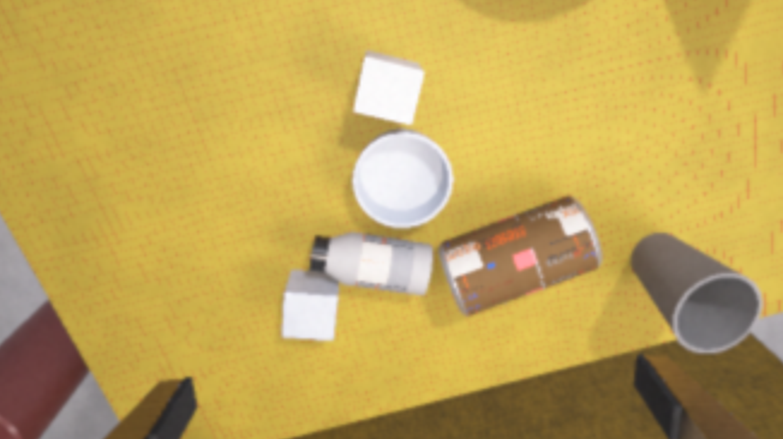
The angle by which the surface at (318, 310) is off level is 0 degrees.
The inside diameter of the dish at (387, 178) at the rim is 73 millimetres.
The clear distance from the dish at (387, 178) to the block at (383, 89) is 12 millimetres.
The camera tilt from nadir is 22 degrees.
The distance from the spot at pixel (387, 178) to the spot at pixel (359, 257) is 69 millimetres.
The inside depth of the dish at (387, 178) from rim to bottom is 25 millimetres.
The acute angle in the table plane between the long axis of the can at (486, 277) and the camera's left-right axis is 21 degrees.
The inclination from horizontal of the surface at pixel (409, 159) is 0 degrees.
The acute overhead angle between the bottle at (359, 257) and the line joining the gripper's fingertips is 14 degrees.
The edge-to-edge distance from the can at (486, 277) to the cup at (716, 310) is 47 millimetres.
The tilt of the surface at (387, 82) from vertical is 90 degrees.
